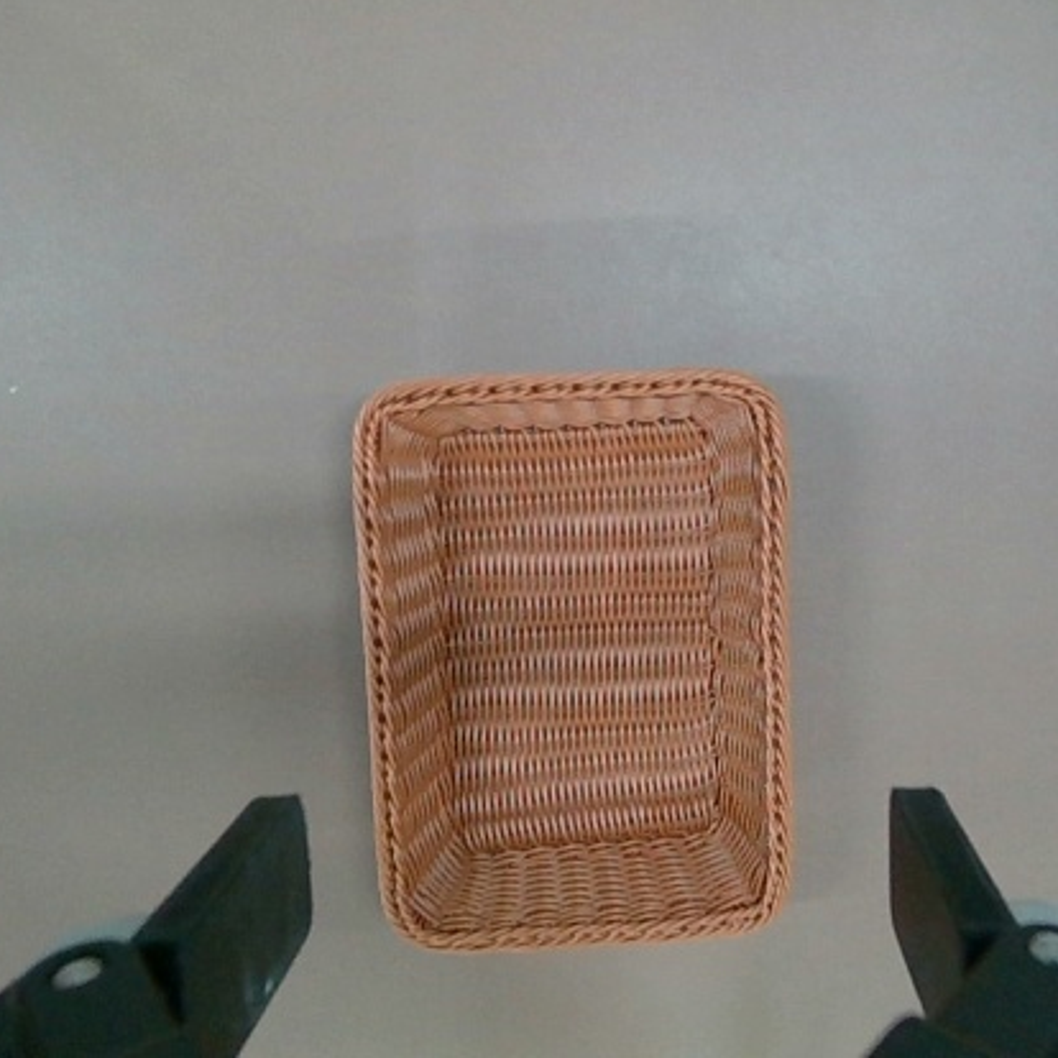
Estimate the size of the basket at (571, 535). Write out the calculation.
Physical span ≈ 33.8 cm
Edge pixels: (566, 377), (586, 942)
Apparent span = √((586 − 566)² + (942 − 377)²) = 565 px
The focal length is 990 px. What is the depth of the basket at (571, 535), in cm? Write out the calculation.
Distance from the camera = focal length × physical span / apparent span = 990 × 33.8 / 565 = 59.2 cm
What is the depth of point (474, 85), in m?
0.590
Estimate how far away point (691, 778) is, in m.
0.640
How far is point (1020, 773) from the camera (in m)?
0.646
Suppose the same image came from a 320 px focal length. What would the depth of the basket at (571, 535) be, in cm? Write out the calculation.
Distance from the camera = focal length × physical span / apparent span = 320 × 33.8 / 565 = 19.1 cm
